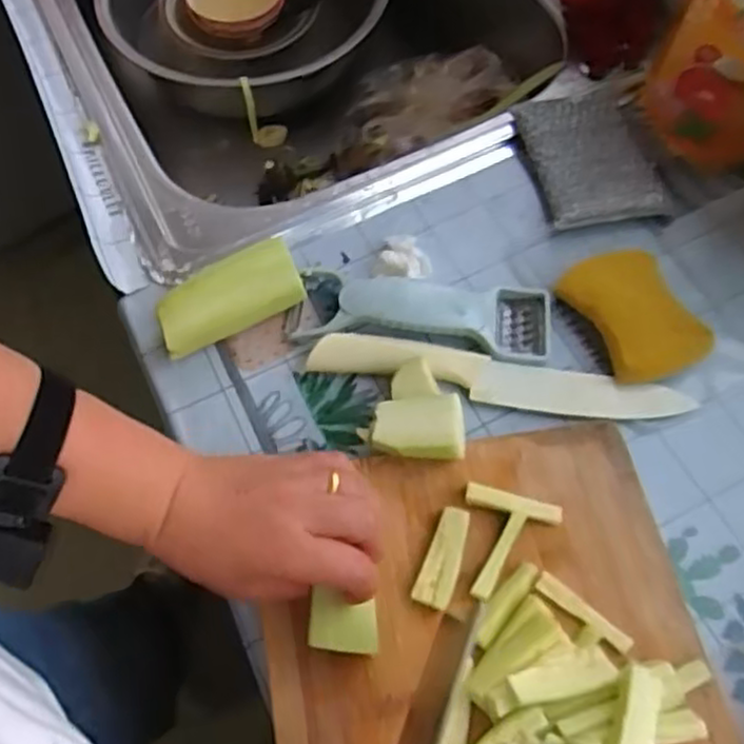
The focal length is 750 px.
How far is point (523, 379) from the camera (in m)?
0.492
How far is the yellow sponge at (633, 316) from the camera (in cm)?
51.5
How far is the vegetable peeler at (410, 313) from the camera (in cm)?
53.0
